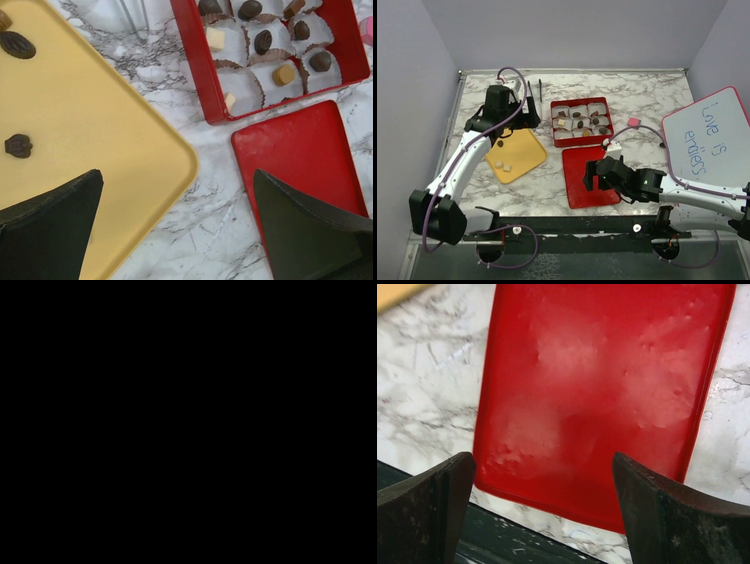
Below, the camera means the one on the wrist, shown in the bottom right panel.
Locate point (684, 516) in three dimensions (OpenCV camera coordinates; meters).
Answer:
(0.032, 0.025, 0.068)

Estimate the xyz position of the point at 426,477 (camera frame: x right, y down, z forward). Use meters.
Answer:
(-0.055, 0.021, 0.098)

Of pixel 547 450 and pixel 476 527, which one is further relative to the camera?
pixel 476 527

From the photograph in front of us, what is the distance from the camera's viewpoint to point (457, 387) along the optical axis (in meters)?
0.27

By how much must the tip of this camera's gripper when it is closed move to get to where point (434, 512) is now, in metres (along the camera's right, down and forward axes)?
(-0.038, 0.015, -0.053)

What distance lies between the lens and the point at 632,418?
0.23 m

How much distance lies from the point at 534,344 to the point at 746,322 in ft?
0.59

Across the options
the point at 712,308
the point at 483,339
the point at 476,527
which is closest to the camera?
the point at 712,308

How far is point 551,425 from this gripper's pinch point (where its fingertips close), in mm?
100

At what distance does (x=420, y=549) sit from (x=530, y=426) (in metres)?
0.17

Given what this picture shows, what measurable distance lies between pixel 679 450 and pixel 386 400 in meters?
0.32

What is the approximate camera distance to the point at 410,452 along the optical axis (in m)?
0.29

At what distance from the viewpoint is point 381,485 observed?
0.30m

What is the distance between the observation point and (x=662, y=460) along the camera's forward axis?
9.00 inches

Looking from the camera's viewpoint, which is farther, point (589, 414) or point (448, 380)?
point (448, 380)

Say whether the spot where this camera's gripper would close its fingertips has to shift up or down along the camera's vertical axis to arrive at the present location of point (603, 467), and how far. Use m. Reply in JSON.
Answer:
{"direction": "down", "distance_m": 0.021}

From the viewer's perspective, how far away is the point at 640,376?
0.744ft

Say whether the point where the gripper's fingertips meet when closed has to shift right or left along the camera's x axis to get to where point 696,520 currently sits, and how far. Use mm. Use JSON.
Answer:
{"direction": "right", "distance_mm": 45}

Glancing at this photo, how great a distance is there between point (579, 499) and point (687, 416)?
124 mm

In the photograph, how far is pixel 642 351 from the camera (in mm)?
225

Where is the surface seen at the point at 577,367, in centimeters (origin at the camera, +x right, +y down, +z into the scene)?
(1.3, -5.2, 23.8)

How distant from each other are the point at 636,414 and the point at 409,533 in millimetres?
195

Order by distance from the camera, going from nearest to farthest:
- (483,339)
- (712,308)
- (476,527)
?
(712,308) → (483,339) → (476,527)

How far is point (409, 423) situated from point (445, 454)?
0.06 m

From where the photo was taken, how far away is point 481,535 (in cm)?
27.8

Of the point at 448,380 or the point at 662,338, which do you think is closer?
the point at 662,338

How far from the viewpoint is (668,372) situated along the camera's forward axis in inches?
8.74
